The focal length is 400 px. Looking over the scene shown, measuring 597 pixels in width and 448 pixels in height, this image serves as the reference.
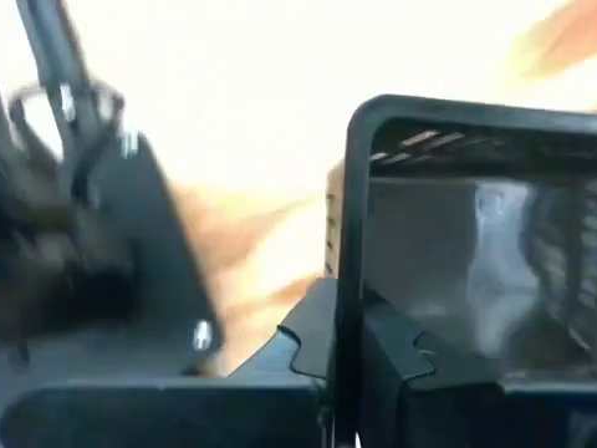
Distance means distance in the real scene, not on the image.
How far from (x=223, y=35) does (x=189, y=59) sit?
25 mm

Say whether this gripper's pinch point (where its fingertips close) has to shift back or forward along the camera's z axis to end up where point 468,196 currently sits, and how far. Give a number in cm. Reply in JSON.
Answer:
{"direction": "forward", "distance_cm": 6.2}

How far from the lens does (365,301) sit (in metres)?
0.086

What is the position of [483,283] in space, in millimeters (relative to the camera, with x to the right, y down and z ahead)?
(81, 26, 173)

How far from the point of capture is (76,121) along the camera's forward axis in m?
0.217

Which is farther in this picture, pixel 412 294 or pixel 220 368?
pixel 220 368

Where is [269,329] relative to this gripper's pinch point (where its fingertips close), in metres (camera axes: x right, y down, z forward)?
(-0.028, 0.035, 0.104)

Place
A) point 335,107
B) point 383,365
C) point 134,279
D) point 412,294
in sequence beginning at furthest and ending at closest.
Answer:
1. point 335,107
2. point 134,279
3. point 412,294
4. point 383,365

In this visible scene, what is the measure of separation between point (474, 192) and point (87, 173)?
0.187m

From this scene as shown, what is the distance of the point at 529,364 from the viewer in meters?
0.174

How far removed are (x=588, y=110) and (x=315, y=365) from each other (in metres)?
0.246

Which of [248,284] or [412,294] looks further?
[248,284]

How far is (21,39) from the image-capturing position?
231 millimetres

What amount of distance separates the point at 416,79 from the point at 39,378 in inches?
9.76

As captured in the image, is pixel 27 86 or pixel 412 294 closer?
pixel 412 294

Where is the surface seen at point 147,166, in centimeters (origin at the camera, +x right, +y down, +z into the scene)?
(-7.8, -3.0, 21.1)

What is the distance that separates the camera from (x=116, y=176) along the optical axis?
208 mm

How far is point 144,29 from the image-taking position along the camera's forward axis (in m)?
0.250

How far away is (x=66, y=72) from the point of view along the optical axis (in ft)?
0.740

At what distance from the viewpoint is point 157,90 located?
9.48 inches

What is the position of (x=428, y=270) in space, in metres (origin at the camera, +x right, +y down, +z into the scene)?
(0.054, 0.019, 0.166)

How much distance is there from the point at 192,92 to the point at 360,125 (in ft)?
0.603

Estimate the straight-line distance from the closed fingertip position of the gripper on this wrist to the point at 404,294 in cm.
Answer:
6.2

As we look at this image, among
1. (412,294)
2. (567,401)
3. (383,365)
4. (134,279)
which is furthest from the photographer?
(134,279)

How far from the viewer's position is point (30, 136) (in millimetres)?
216

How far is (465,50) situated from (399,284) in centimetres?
15.8

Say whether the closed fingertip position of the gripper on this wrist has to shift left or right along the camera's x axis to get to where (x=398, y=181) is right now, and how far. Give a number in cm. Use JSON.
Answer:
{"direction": "right", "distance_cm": 2.8}
